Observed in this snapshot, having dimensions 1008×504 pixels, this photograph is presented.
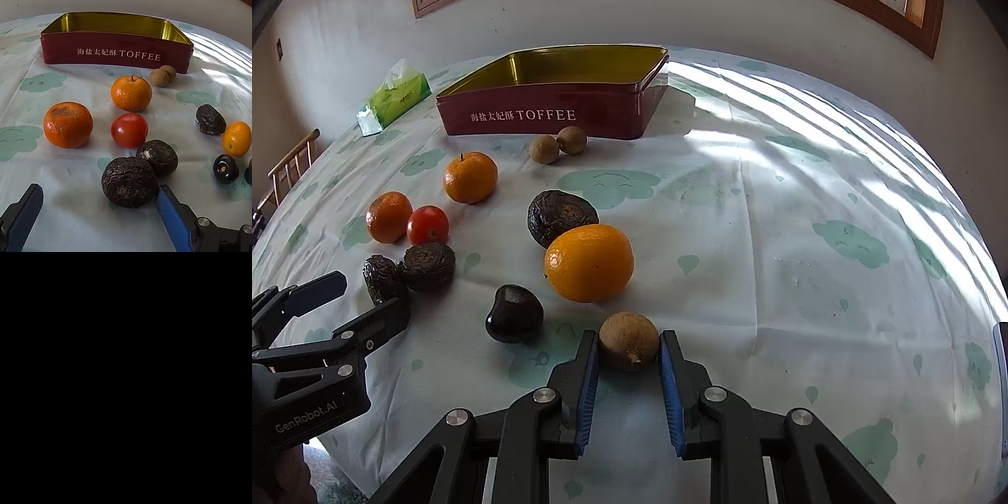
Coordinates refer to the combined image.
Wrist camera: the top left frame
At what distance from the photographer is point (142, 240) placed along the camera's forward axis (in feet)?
0.33

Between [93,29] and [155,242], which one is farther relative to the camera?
[93,29]

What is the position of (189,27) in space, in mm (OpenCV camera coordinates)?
(244, -361, 532)

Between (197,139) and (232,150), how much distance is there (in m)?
0.04

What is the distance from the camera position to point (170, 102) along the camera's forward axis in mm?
205

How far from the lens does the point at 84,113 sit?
135mm

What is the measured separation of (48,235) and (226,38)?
81.4 centimetres

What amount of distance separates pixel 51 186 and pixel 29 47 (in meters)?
0.30

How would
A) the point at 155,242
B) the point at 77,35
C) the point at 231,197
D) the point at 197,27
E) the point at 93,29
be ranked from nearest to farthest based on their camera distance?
the point at 155,242, the point at 231,197, the point at 77,35, the point at 93,29, the point at 197,27

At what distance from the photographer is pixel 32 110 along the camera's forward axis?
0.17 meters

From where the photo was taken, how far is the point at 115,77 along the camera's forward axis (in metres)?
0.23

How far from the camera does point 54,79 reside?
21.0cm

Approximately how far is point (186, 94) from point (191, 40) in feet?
0.99

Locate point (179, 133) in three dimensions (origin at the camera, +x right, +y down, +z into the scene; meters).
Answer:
(0.055, 0.007, 0.173)

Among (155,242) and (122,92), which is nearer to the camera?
(155,242)

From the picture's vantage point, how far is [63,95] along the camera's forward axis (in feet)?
0.62

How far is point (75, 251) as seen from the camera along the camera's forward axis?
0.292 feet
